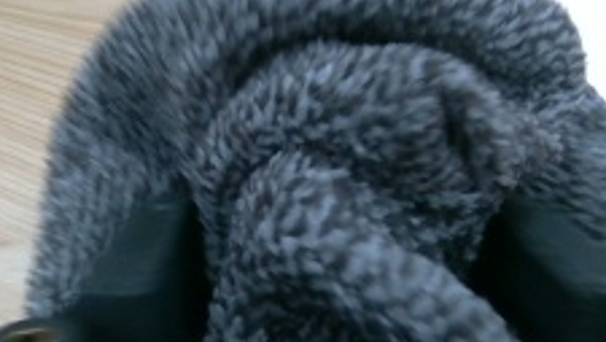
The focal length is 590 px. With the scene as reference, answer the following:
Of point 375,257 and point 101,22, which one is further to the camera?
point 101,22

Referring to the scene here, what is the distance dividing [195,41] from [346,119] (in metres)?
0.028

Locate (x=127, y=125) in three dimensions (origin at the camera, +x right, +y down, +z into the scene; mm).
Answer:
(-29, -8, 96)

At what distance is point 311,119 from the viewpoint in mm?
80

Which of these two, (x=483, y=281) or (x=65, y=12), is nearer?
(x=483, y=281)

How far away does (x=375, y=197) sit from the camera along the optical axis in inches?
3.10

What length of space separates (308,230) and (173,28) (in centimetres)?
4.2

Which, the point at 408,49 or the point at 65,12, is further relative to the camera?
the point at 65,12

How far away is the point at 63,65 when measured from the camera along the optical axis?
0.179m

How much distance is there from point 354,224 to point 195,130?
0.032 m

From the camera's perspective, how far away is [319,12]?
3.51 inches

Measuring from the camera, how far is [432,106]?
79mm

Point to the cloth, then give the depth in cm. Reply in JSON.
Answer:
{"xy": [351, 187], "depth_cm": 7.8}

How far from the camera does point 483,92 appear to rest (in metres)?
0.082

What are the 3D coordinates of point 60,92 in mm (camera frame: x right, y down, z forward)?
(-71, -23, 171)

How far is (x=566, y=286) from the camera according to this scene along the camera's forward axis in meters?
0.069

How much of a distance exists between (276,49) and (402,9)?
20 millimetres

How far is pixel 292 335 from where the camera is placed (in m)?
0.072
